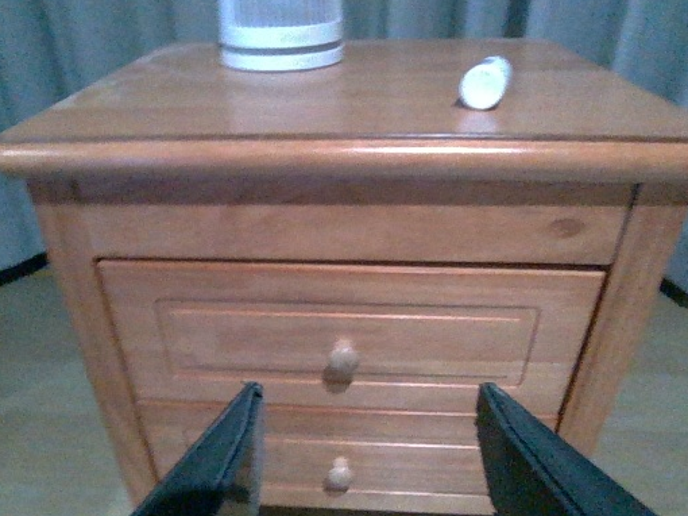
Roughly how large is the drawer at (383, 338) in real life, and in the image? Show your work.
Physical size ~ 38.2 cm
Edge pixels: (117, 332), (580, 343)
Size in the image = sqrt((580 - 117)**2 + (343 - 332)**2) = 463 px
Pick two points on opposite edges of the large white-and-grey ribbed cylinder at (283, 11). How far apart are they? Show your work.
Physical size ~ 12.3 cm
Edge pixels: (219, 11), (341, 11)
Size in the image = 341 - 219 = 122 px
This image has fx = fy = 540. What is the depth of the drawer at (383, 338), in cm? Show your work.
Depth = focal length * physical size / size in the image = 540 * 38.2 / 463 = 44.6 cm
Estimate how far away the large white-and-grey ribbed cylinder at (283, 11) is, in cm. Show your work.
Depth = focal length * physical size / size in the image = 540 * 12.3 / 122 = 54.4 cm
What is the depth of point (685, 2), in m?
0.797
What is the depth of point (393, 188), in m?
0.362
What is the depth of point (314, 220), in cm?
37.9
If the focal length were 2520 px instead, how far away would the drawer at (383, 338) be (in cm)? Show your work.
Depth = focal length * physical size / size in the image = 2520 * 38.2 / 463 = 207.9 cm
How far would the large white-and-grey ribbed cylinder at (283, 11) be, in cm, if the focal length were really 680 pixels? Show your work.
Depth = focal length * physical size / size in the image = 680 * 12.3 / 122 = 68.6 cm
